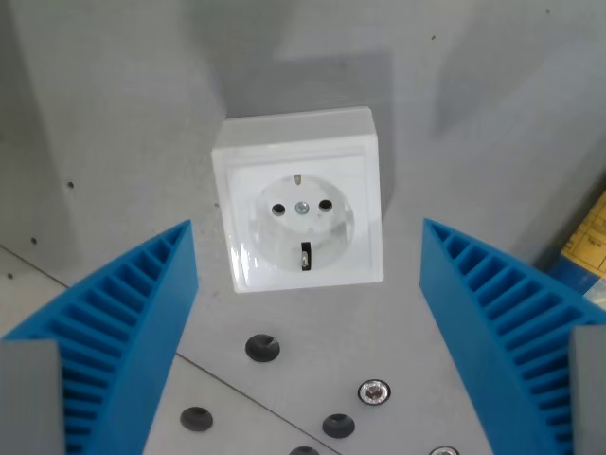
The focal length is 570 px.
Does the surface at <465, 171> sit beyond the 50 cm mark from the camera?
no
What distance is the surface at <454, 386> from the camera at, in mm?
It's about 311 mm away.
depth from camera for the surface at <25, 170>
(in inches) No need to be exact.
I'd say 10 in.
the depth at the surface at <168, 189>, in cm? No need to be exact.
Maybe 27 cm.
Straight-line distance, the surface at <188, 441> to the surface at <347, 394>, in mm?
approx 97 mm
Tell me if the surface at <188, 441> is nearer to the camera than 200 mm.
no
